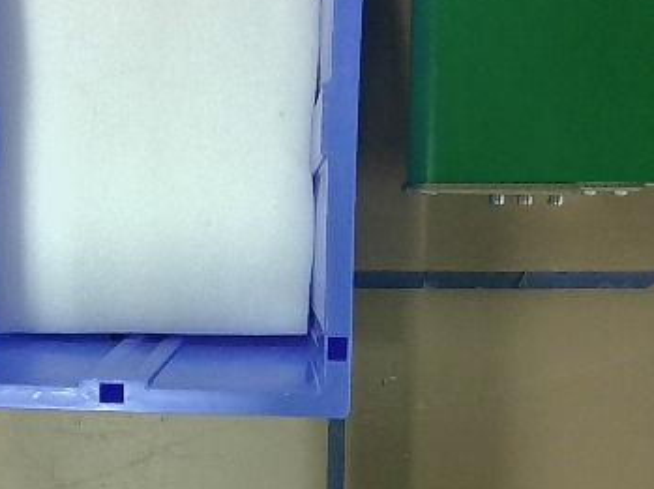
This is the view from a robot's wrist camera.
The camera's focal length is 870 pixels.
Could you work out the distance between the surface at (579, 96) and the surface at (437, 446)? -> 8.2in
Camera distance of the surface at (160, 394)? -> 14.1in
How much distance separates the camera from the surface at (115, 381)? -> 14.0in
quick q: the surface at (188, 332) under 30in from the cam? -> Yes
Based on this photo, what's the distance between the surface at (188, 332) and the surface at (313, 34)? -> 6.6in
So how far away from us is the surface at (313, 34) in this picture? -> 18.0in
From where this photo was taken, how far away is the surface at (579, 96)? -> 16.7in
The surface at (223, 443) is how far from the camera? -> 19.6in
